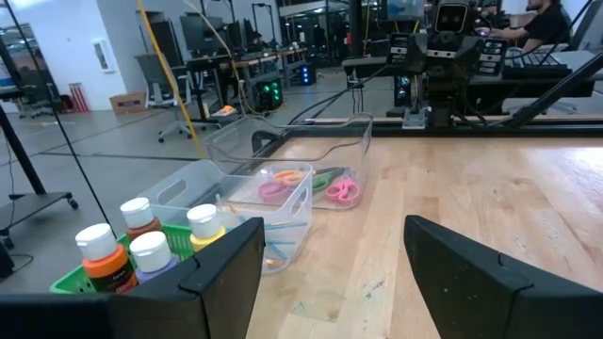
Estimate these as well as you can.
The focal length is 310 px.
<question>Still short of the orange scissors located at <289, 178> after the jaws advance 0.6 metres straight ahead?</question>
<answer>no</answer>
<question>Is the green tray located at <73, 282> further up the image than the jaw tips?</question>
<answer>No.</answer>
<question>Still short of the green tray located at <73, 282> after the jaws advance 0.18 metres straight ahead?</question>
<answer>no</answer>
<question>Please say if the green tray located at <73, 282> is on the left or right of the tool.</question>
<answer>I'm going with left.</answer>
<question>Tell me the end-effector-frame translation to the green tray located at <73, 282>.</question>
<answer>It's 0.227 metres left, 0.140 metres down and 0.134 metres forward.</answer>
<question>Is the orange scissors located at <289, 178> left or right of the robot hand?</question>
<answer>Left.</answer>
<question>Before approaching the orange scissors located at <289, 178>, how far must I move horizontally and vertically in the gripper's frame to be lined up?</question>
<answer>Shift 0.036 metres left and 0.135 metres down.</answer>
